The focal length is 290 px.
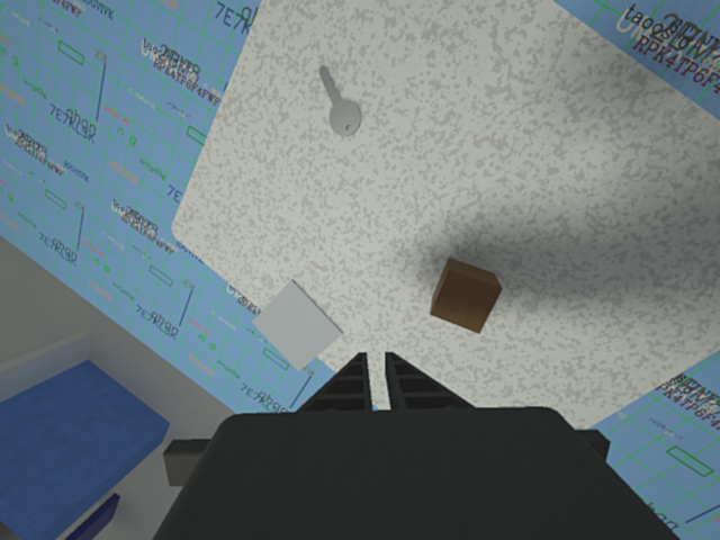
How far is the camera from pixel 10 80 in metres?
0.316

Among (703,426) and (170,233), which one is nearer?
(703,426)

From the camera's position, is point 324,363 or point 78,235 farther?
point 78,235

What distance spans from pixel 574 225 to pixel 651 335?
0.328 ft

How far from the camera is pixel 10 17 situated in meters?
0.293

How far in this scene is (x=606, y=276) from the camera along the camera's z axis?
20.9 centimetres

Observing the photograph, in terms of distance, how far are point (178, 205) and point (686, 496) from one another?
521 mm

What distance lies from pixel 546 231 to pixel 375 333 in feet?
0.535

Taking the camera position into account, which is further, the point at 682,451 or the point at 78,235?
the point at 78,235

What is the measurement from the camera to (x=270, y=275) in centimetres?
29.0

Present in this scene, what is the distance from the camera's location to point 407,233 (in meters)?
0.241

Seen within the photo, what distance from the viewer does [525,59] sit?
0.189 meters

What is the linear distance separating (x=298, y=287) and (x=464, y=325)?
0.154 meters

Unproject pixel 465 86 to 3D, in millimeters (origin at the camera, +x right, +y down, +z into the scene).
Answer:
(73, -128, 202)

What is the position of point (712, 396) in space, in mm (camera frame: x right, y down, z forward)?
(257, 92, 212)

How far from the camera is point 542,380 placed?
9.55 inches

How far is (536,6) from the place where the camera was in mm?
181
